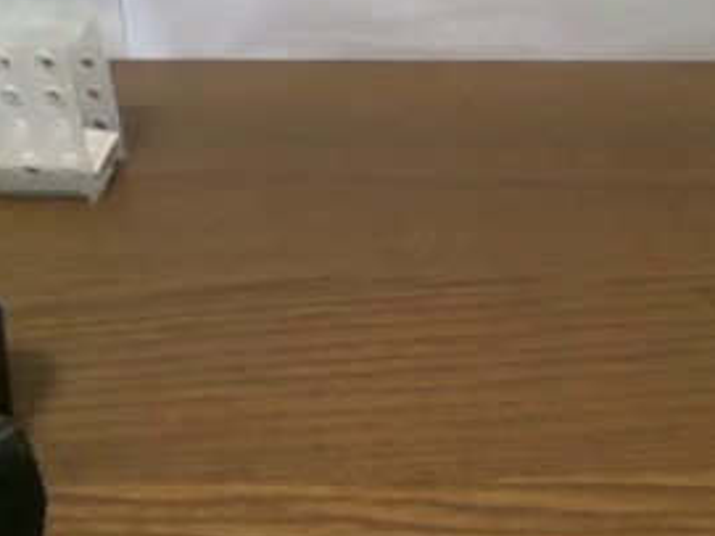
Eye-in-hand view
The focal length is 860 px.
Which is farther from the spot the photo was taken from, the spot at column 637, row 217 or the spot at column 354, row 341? the spot at column 637, row 217
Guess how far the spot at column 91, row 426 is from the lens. 34.8 cm
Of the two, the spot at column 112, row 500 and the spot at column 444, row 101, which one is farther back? the spot at column 444, row 101
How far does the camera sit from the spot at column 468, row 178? 48.6 cm
